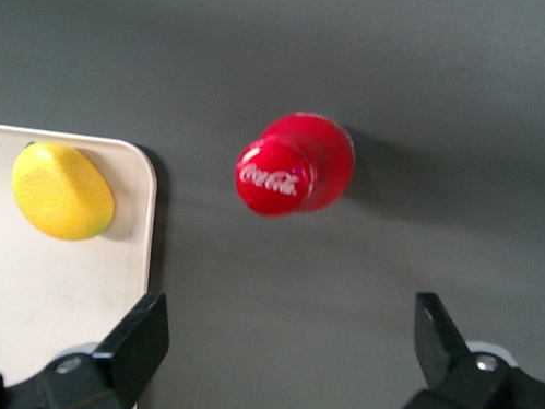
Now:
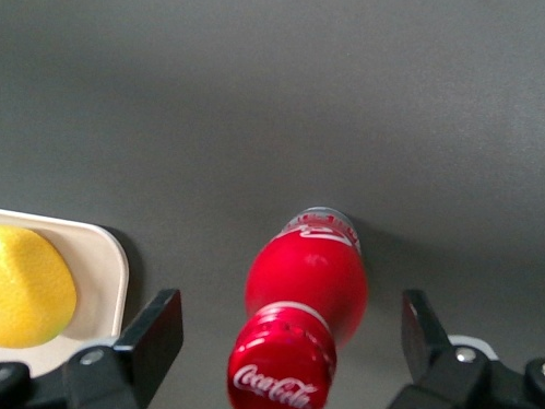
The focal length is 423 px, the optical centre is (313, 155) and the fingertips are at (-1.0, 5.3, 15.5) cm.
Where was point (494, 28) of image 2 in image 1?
out of view
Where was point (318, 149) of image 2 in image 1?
[317, 68]
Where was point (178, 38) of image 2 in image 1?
out of view
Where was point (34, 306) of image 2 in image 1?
[81, 204]
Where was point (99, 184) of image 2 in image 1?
[128, 106]
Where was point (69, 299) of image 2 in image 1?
[108, 201]
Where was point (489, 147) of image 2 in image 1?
[470, 60]
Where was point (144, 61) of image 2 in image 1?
out of view
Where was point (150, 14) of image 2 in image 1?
out of view
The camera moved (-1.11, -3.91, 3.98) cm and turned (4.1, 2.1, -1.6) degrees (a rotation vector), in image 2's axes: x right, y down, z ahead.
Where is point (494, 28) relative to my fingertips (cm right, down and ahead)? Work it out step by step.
Match in image 1: out of view, so can't triangulate
Estimated depth ≈ 28.1 cm
Right of the camera ≈ 12.2 cm
Down from the camera ≈ -8.5 cm
From the fingertips = (right, down, depth) - fingertips = (12.2, -8.5, 28.1) - (-1.0, 5.3, 15.5) = (13.2, -13.8, 12.6) cm
Between the fingers? no
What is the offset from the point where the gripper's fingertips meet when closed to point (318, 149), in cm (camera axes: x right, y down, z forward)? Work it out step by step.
Match in image 1: (317, 68)
Lens distortion: small
With the camera's turn undone = (317, 68) rotated by (-4.1, -2.1, 1.6) degrees = (304, 99)
Parallax in y = 99 - 149 = -50 px
Pixels from centre = 99 - 155 = -56 px
Depth = (focal length · move down - pixels from centre · move ahead) / parallax = (423 · (-3.91) - (-56) · 3.98) / (-50) = (-1653.93 - (-222.88)) / (-50) = -1431.05 / (-50) = 28.6 cm
Right of the camera = (x - centre x) · depth / focal length = (318 - 313) · 28.6 / 423 = 0.3 cm
Down from the camera = (y - centre y) · depth / focal length = (149 - 155) · 28.6 / 423 = -0.4 cm
From the fingertips = (right, down, depth) - fingertips = (0.3, -0.4, 28.6) - (-1.0, 5.3, 15.5) = (1.3, -5.7, 13.1) cm
Between the fingers? no
